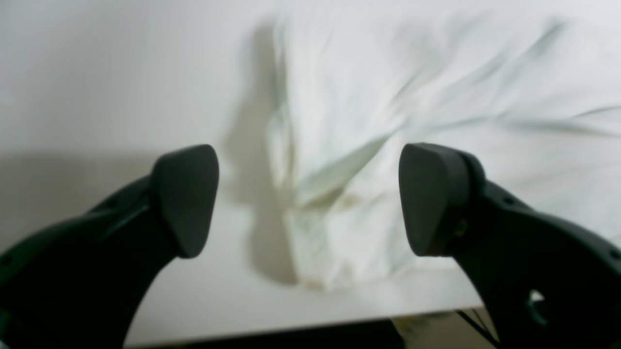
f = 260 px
Quick one: depth of the spot at column 454, row 194? Tell me briefly.
It's 7.0 cm away.
How far into the scene is the spot at column 503, row 115, counting from the camera? Tell me briefly.
Estimated at 22.9 cm.
How much distance lies between the spot at column 454, row 194 and the spot at column 313, row 35, point to point? Tell me briefly.
It's about 18.8 cm.
The spot at column 51, row 90 is how far from the camera? Tell me briefly.
Roughly 18.7 cm from the viewpoint.
Estimate how far from the lens the spot at column 338, row 197 is. Tell me briefly.
Looks like 22.2 cm.
How far into the scene is the spot at column 221, row 269, counting from the camera? Tell me briefly.
I'd estimate 21.4 cm.
Estimate depth: the spot at column 249, row 223. Tell me briefly.
Depth: 21.5 cm.
I need the actual distance from the spot at column 51, row 90 to the spot at column 503, row 115, not the on-screen one. Tell me briefly.
~35.8 cm
